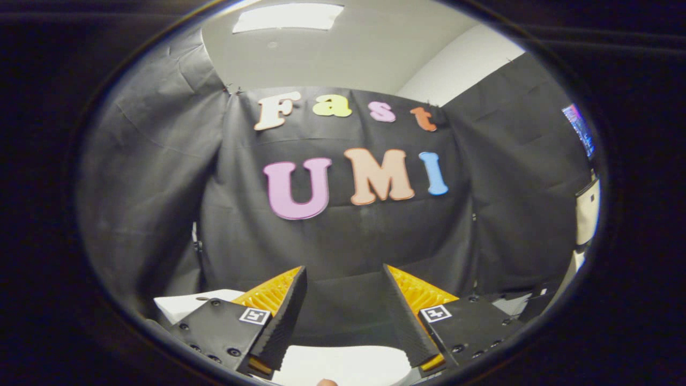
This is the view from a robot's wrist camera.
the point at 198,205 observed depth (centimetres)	59.3
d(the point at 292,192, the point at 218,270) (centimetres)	53.9
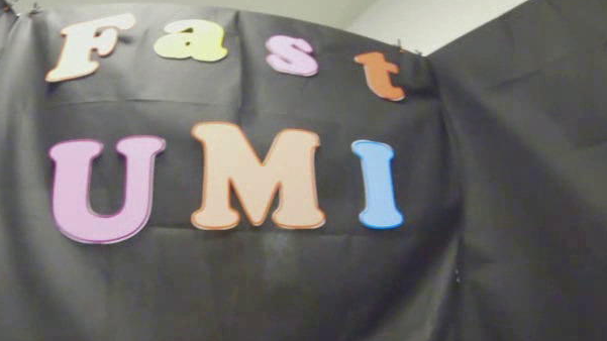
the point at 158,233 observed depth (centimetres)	68.4
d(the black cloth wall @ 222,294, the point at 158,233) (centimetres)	22.1
